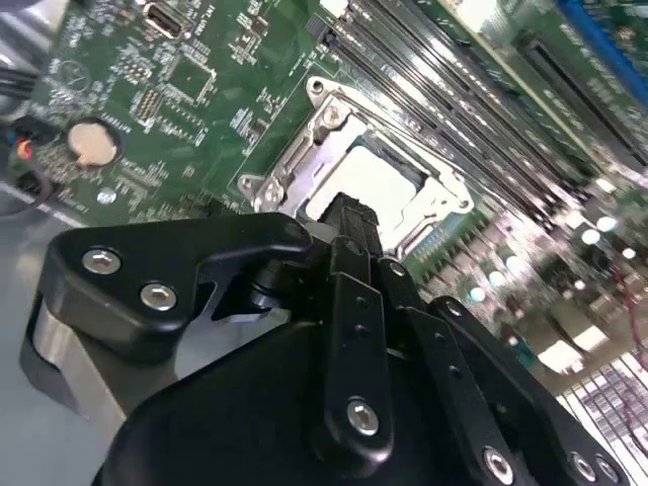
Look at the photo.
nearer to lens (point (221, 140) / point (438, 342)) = point (438, 342)
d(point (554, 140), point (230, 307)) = 17.1 centimetres
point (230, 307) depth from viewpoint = 11.0 centimetres
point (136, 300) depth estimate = 6.9 centimetres
